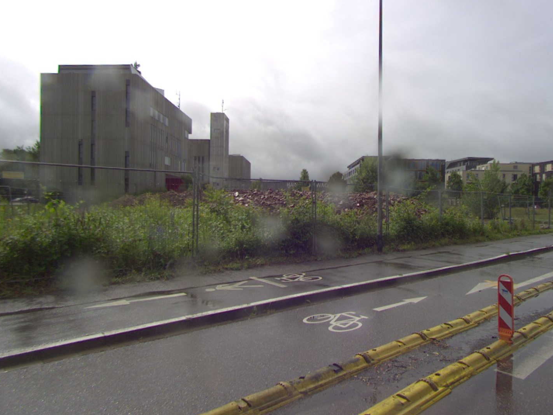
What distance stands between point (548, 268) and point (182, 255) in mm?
8985

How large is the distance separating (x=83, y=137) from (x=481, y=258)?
7395 cm

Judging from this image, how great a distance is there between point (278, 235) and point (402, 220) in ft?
18.2

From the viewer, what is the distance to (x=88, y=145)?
70.8 metres

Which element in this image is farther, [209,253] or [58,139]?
[58,139]

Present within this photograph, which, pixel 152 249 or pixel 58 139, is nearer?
pixel 152 249

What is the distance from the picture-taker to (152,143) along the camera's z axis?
79086 mm

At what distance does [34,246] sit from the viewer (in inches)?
245

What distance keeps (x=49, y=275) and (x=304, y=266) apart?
495cm

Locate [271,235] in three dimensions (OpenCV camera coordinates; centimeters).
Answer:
(-11, 67, 963)

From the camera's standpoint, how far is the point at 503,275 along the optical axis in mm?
8574

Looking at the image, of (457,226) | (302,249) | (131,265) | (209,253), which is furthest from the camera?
(457,226)

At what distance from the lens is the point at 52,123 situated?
2790 inches

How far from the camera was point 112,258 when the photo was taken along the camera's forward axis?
7.25 m

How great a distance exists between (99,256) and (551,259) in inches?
486

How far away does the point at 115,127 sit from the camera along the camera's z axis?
231 feet

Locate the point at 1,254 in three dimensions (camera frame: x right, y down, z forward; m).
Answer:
(-4.32, 0.72, 6.10)

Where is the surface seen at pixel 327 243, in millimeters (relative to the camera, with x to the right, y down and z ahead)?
(1394, 962, 10548)

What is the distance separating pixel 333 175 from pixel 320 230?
191ft

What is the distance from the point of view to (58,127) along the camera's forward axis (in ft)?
232

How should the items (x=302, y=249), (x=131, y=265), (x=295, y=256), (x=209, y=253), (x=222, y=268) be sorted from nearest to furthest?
(x=131, y=265) → (x=222, y=268) → (x=209, y=253) → (x=295, y=256) → (x=302, y=249)

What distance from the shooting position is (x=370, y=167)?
193 ft

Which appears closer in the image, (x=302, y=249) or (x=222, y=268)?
(x=222, y=268)
